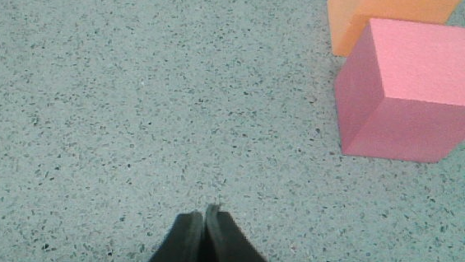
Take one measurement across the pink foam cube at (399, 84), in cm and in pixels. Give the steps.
Physical span ≈ 8.1 cm
Edge pixels: (399, 21), (399, 158)
Apparent span = 158 - 21 = 137 px
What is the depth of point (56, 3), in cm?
30.4
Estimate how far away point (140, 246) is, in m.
0.21
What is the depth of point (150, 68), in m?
0.28
